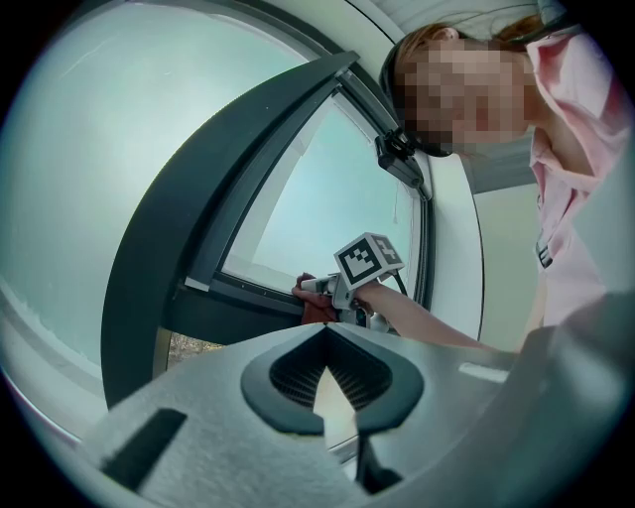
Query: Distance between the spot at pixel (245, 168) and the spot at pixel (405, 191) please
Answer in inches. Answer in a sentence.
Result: The Euclidean distance from the spot at pixel (245, 168) to the spot at pixel (405, 191) measures 35.0 inches.
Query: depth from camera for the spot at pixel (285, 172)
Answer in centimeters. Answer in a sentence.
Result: Seen from the camera, the spot at pixel (285, 172) lies at a depth of 34.1 centimeters.
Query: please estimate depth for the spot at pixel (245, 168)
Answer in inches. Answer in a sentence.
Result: Along the camera's viewing axis, the spot at pixel (245, 168) is 8.1 inches out.
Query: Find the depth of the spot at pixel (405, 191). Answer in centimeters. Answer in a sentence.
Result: From the lens, the spot at pixel (405, 191) is about 79.8 centimeters away.
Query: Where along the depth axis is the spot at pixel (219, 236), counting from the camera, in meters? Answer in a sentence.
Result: In this image, the depth of the spot at pixel (219, 236) is roughly 0.182 meters.
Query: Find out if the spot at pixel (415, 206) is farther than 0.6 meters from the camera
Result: yes
